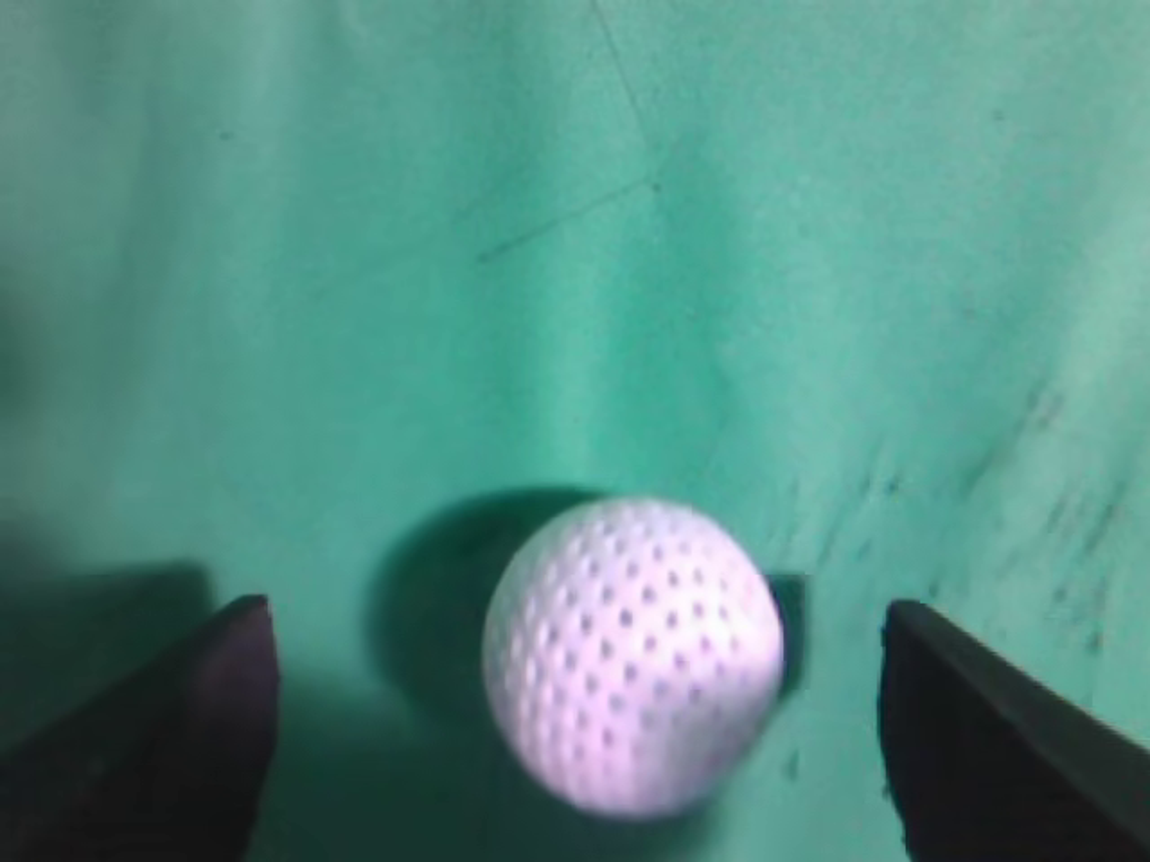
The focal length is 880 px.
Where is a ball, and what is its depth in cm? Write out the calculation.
Location: (633, 656)
Opposite edges: (532, 777), (727, 533)
Size in the image = sqrt((727 - 532)**2 + (777 - 533)**2) = 312 px
True size ~ 4.2 cm
Distance from the camera = focal length * true size / size in the image = 880 * 4.2 / 312 = 11.8 cm
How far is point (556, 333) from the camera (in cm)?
14.3
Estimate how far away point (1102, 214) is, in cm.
13.5
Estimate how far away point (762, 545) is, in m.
0.150
